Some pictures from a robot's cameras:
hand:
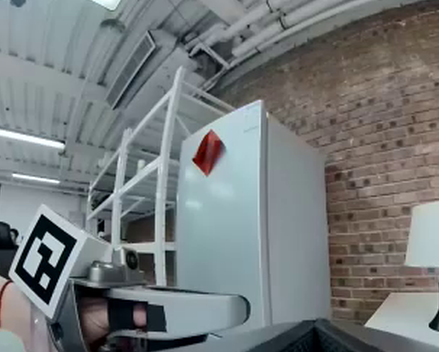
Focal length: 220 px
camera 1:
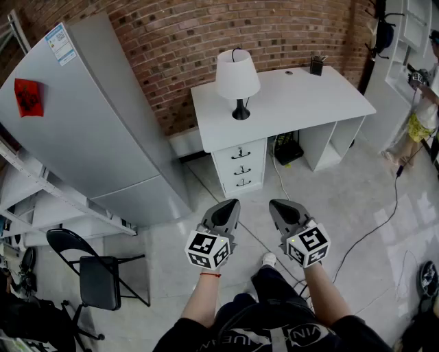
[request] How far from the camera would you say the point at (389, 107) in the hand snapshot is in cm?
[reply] 94.1 cm
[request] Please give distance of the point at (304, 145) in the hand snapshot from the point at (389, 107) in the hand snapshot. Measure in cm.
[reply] 54.4 cm
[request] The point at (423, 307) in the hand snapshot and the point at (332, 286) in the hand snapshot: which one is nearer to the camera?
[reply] The point at (423, 307) in the hand snapshot
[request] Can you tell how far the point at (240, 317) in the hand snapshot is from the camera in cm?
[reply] 15.4 cm
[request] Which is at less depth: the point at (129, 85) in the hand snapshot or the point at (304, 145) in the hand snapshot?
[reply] The point at (304, 145) in the hand snapshot
